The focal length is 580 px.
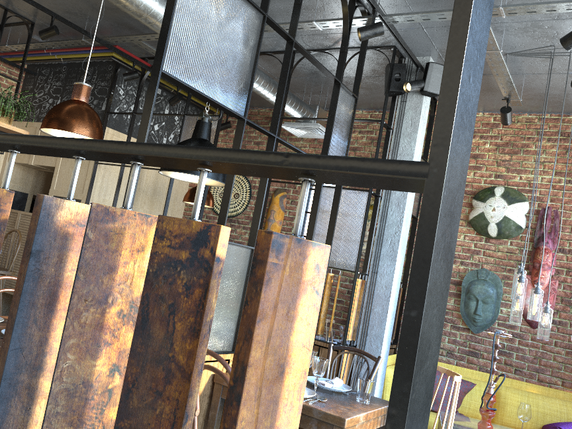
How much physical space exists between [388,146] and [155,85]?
3.00m

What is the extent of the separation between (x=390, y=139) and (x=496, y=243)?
177 cm

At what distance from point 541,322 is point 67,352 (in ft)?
14.5

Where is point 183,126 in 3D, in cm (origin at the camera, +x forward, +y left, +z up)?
(587, 105, 90)

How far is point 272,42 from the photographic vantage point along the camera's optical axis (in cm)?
528

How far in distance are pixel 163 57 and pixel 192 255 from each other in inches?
87.3

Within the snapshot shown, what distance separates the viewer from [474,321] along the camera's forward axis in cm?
597

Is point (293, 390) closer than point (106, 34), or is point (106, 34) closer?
point (293, 390)

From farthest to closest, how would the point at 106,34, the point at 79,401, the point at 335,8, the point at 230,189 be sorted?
the point at 106,34, the point at 335,8, the point at 230,189, the point at 79,401

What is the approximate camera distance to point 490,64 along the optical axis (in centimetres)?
469

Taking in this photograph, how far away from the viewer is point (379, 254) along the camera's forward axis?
4987 millimetres

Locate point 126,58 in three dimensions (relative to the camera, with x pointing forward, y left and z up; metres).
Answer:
(5.85, 1.65, 1.62)

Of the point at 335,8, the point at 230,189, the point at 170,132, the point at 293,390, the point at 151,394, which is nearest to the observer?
the point at 293,390

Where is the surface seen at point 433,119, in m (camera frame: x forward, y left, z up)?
(6.16, -1.49, 0.97)

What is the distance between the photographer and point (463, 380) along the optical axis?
214 inches

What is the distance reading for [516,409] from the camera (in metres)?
5.39

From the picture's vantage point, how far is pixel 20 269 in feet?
1.61

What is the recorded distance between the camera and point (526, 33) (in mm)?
4389

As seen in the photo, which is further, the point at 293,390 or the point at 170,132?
the point at 170,132

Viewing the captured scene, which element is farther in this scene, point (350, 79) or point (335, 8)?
point (350, 79)

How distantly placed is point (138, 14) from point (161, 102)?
10.8 feet

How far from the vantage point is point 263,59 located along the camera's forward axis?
18.9 feet

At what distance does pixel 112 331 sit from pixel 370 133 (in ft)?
21.5
